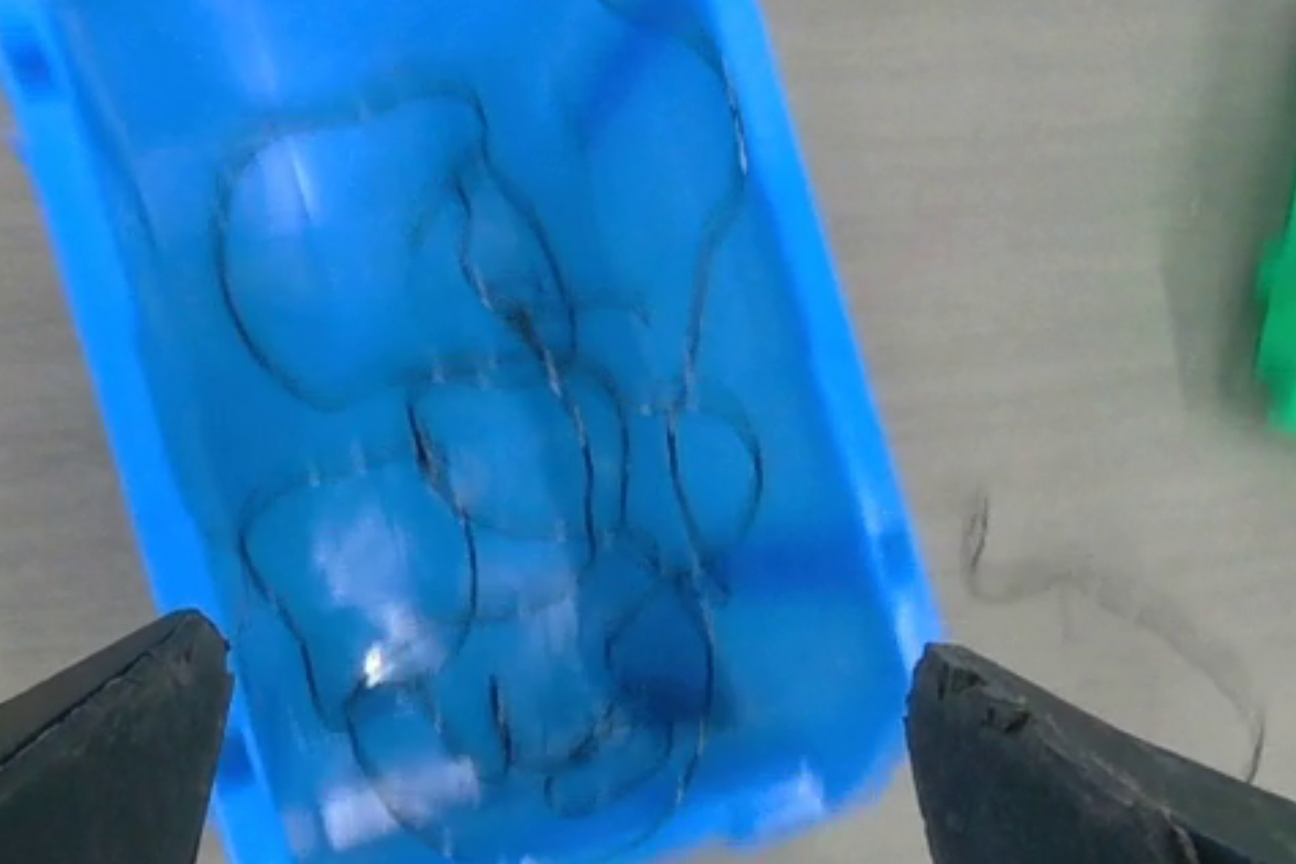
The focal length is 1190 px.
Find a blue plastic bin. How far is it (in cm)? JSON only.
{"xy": [392, 88], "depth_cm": 34.0}
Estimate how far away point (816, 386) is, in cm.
25.2
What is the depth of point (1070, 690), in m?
0.387
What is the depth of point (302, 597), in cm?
32.9
